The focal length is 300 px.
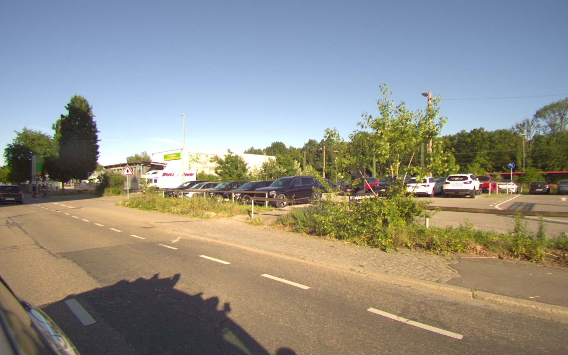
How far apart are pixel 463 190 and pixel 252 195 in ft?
45.1

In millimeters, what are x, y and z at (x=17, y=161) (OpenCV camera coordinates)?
(-51548, -2829, 58121)

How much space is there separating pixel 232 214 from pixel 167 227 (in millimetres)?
2938

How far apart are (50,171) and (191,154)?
24057 millimetres

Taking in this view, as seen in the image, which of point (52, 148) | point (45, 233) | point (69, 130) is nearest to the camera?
point (45, 233)

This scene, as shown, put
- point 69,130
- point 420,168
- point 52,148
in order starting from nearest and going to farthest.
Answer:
point 420,168
point 69,130
point 52,148

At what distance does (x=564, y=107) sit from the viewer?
7532cm

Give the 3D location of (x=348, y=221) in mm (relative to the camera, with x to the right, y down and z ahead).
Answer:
(1816, 1163, 7818)

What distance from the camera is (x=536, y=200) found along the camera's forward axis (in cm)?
1646

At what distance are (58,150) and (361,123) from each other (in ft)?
202

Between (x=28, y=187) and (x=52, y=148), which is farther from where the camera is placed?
(x=28, y=187)

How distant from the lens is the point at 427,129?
766 cm

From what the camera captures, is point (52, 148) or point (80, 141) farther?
point (52, 148)

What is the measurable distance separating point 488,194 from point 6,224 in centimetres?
2900

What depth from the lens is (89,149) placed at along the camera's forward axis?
45063mm

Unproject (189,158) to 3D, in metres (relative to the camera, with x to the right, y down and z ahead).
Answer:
(-17.51, -3.47, 57.21)

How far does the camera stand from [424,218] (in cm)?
694

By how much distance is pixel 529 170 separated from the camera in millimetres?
36668

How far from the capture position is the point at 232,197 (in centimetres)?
1657

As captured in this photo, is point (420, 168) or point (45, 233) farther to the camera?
point (45, 233)

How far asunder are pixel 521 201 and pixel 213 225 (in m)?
15.9

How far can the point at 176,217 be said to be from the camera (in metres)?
14.3

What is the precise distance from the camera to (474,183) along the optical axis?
19063 millimetres
